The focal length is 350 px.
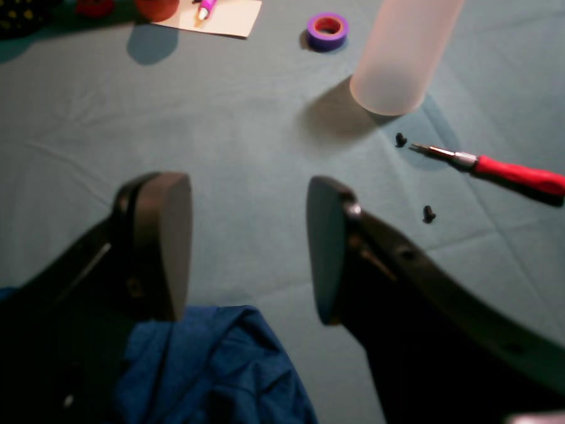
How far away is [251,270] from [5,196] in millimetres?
262

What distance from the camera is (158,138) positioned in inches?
14.20

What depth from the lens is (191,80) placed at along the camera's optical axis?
0.40 metres

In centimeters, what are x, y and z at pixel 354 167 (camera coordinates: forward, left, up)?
(35.3, -7.0, 4.5)

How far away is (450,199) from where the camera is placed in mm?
338

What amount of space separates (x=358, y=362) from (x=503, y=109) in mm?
307

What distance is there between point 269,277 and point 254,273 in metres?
0.01

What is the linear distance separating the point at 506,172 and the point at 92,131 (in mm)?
420

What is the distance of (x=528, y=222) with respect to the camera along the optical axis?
0.33 m

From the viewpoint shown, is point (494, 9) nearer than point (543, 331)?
No

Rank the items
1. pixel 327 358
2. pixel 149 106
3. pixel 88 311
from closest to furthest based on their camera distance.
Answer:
pixel 88 311 < pixel 327 358 < pixel 149 106

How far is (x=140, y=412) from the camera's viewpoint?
218mm

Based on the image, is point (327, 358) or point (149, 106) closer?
point (327, 358)

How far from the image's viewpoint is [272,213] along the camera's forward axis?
32.7cm

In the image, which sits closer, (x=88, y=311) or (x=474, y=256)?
(x=88, y=311)

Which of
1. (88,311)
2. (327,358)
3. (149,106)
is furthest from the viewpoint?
(149,106)

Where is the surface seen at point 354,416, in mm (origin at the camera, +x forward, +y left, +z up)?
(254, -52, -149)

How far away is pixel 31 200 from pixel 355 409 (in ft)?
1.15

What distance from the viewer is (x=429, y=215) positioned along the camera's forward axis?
326mm

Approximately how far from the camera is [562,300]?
0.982 feet

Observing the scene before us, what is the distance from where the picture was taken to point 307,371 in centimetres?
26.7

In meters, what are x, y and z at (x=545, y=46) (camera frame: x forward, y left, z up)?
(0.435, -0.306, 0.194)

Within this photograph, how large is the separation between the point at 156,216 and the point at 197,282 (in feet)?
0.74
